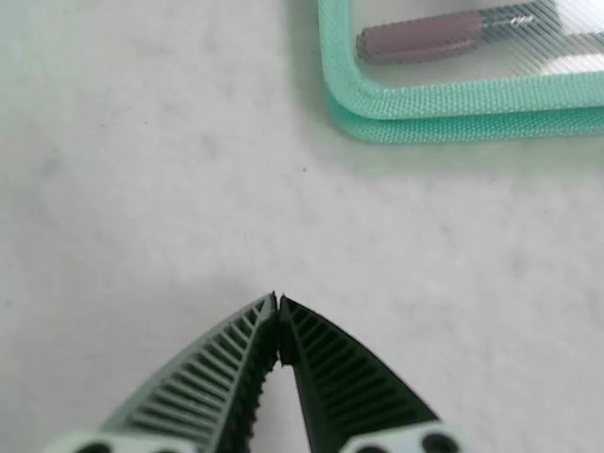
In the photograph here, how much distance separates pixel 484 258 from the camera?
0.186m

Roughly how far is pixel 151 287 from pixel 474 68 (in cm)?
17.5

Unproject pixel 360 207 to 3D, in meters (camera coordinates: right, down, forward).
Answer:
(0.026, -0.010, 0.194)

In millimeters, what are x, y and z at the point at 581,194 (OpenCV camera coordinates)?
(118, -14, 182)

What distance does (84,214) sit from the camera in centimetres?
21.1

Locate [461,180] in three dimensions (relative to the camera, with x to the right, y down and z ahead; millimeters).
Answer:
(70, -21, 189)

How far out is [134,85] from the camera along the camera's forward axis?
212 millimetres

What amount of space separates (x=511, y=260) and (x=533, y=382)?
0.051 m

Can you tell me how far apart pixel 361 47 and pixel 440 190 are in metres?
0.071

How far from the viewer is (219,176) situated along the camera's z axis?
8.02 inches

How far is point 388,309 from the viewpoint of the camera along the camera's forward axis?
0.619ft

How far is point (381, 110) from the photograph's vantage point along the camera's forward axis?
0.585 feet

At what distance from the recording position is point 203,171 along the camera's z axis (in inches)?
8.06

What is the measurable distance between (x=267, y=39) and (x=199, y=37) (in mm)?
34

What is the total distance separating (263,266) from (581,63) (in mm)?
159

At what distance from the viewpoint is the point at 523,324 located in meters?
0.181

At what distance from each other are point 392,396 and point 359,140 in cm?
13.0

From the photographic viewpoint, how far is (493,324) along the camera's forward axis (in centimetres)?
18.3
